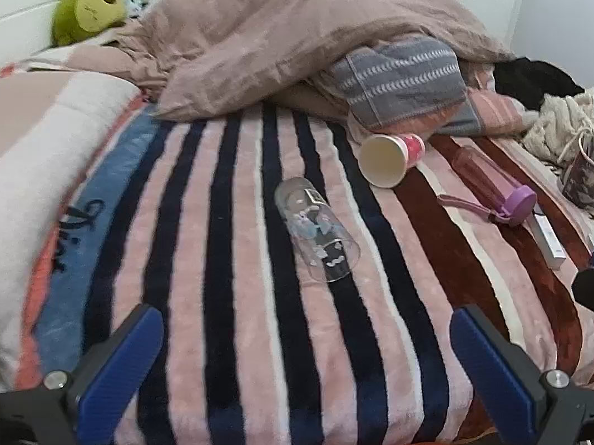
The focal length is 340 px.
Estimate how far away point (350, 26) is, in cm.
61.8
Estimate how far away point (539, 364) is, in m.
0.316
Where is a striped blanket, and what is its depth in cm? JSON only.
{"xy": [253, 331], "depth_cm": 31.2}
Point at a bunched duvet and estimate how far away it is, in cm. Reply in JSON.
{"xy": [308, 37], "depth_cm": 63.1}
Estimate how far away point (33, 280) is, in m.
0.267
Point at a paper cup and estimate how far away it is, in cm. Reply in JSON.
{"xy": [389, 159], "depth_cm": 50.4}
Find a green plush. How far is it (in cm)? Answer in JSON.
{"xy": [86, 6], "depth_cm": 80.7}
